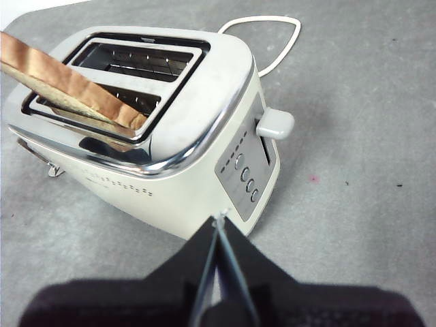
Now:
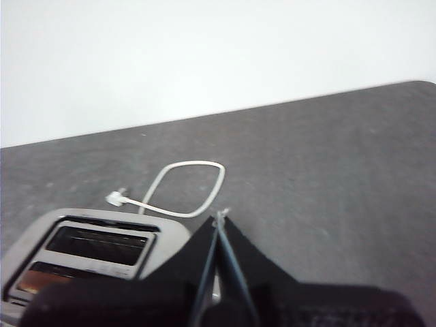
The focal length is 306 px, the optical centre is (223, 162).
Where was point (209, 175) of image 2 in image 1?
[280, 33]
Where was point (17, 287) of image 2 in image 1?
[37, 101]
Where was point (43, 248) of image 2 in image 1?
[69, 63]
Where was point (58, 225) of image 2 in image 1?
[89, 42]
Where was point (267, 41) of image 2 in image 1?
out of view
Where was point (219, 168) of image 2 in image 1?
[294, 25]
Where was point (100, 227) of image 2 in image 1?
[137, 43]
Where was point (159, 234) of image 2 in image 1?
[208, 50]
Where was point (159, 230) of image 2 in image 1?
[209, 46]
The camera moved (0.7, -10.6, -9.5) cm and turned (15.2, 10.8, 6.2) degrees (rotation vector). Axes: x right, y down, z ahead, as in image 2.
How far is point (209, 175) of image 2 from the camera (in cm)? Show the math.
Same point in image 1: (280, 33)
Lens distortion: small
Corrected for the turn = (280, 33) rotated by (-15.2, -10.8, -6.2) degrees = (211, 120)
Parallax in y = 120 - 175 = -55 px
Pixels from centre = 120 - 162 = -42 px
Depth = (focal length * move down - pixels from centre * move ahead) / parallax = (306 * (-10.6) - (-42) * (-9.5)) / (-55) = (-3243.6 - 399) / (-55) = -3642.6 / (-55) = 66.2 cm
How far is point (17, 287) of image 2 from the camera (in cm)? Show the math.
Same point in image 1: (37, 101)
Lens distortion: small
Corrected for the turn = (37, 101) rotated by (-15.2, -10.8, -6.2) degrees = (-53, 207)
Parallax in y = 207 - 287 = -80 px
Pixels from centre = 207 - 162 = 45 px
Depth = (focal length * move down - pixels from centre * move ahead) / parallax = (306 * (-10.6) - 45 * (-9.5)) / (-80) = (-3243.6 - (-427.5)) / (-80) = -2816.1 / (-80) = 35.2 cm
